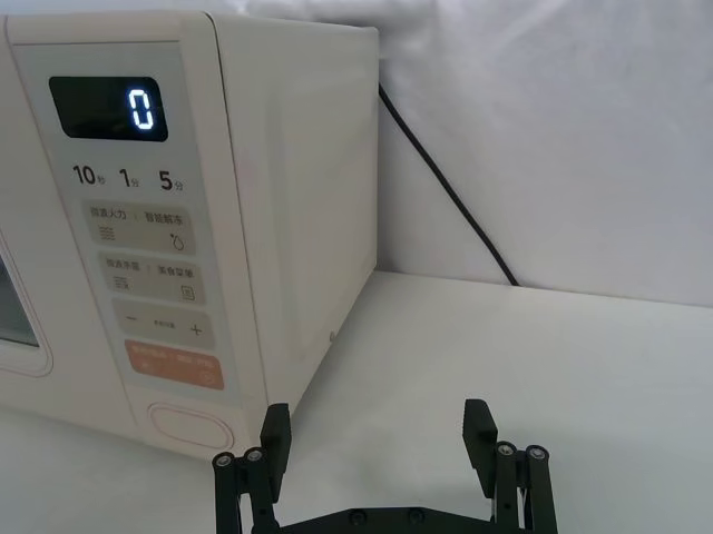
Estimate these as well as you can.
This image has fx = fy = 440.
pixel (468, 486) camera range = 26.7 cm.
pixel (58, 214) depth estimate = 20.9 cm.
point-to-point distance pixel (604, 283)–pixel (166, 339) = 42.6 cm.
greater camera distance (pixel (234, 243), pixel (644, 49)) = Pixel (644, 49).
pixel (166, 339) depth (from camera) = 22.6 cm.
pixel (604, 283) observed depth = 45.8 cm.
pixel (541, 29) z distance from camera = 36.5 cm.
